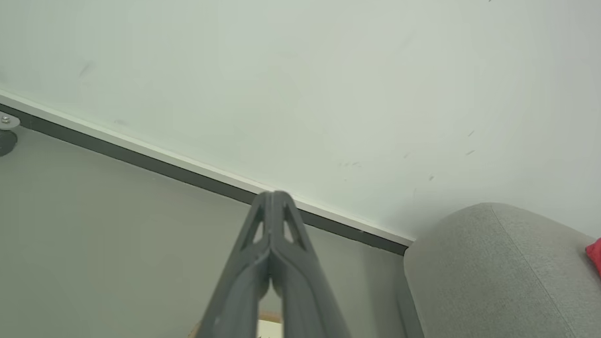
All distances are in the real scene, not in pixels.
- Distance (pixel (441,228), pixel (249,151)): 43.3 cm
- pixel (441,228) z distance from camera: 68.3 cm
- deeper of pixel (249,151) and pixel (120,40): pixel (249,151)
- shallower of pixel (582,327) and pixel (301,134): pixel (582,327)
- spatial distance pixel (436,235) to pixel (120,40): 71.1 cm
- range delta pixel (436,235) minus pixel (523,6): 12.2 cm
